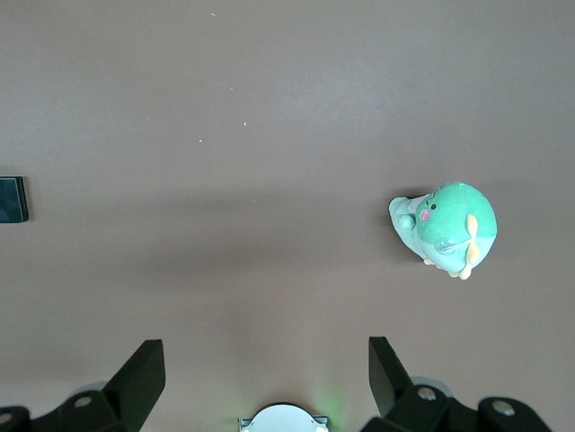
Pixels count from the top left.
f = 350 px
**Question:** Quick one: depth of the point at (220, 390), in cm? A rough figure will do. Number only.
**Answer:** 72

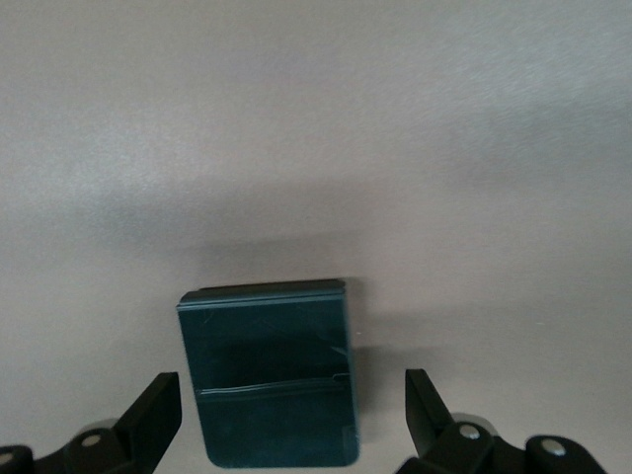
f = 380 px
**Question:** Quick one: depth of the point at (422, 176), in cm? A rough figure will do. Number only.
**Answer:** 15

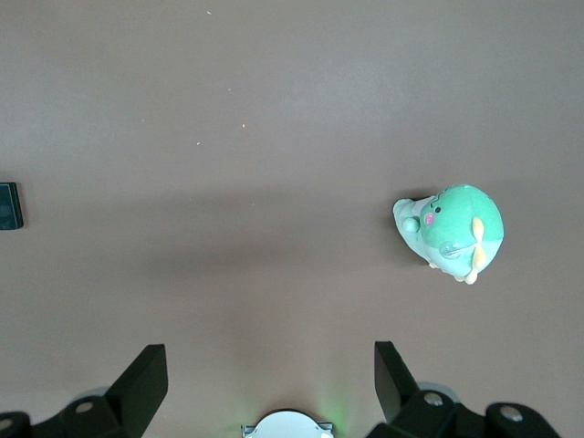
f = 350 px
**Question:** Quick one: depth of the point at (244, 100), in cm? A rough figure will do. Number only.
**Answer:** 58

